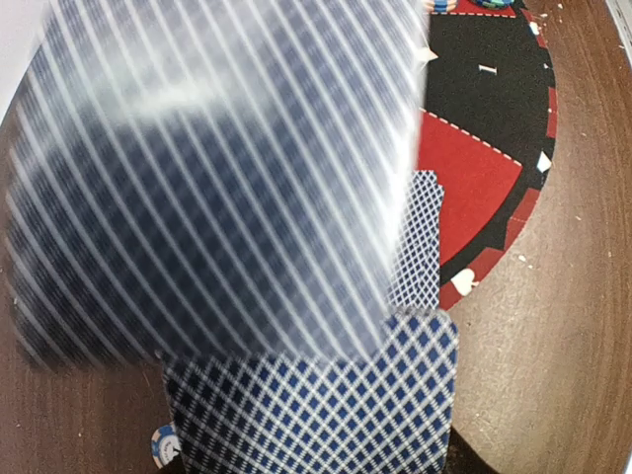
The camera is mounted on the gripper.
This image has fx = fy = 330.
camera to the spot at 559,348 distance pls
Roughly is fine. 16 cm
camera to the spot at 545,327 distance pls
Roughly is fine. 16 cm
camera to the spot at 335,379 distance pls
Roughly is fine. 6 cm
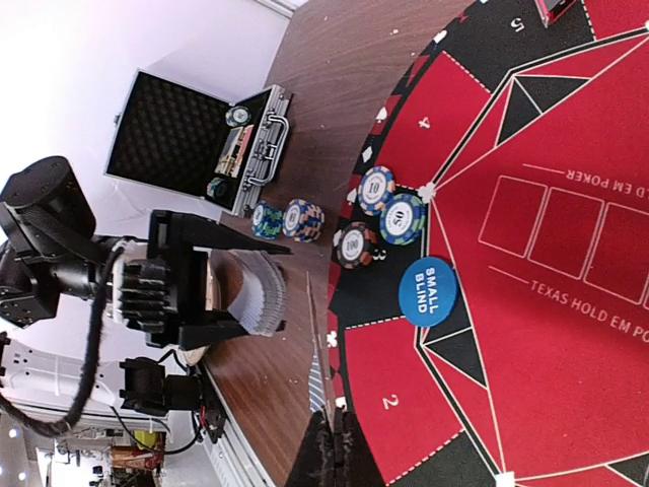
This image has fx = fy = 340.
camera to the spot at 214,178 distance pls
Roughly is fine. 63 cm
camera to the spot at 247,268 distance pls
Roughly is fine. 21 cm
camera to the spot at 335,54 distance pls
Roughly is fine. 42 cm
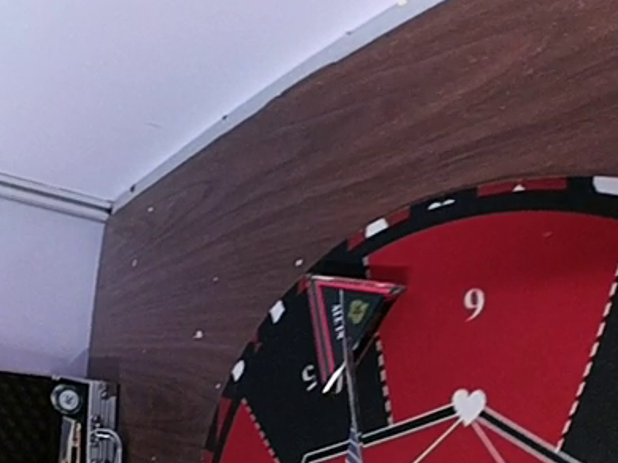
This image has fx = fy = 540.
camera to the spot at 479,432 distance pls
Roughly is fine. 20 cm
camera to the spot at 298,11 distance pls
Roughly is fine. 35 cm
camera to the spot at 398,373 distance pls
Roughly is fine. 24 cm
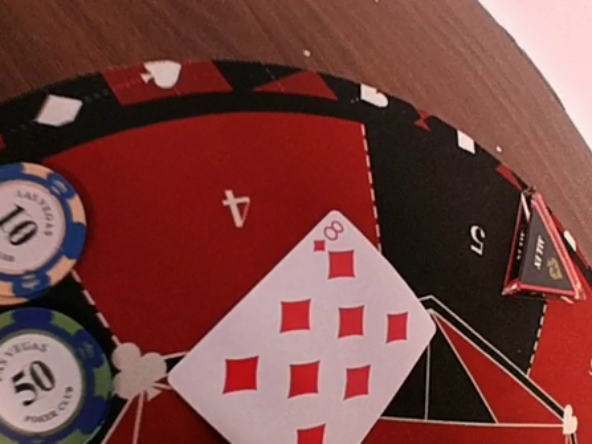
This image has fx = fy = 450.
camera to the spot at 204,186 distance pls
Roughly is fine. 15 cm
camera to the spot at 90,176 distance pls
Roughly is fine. 13 cm
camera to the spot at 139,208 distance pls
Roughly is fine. 13 cm
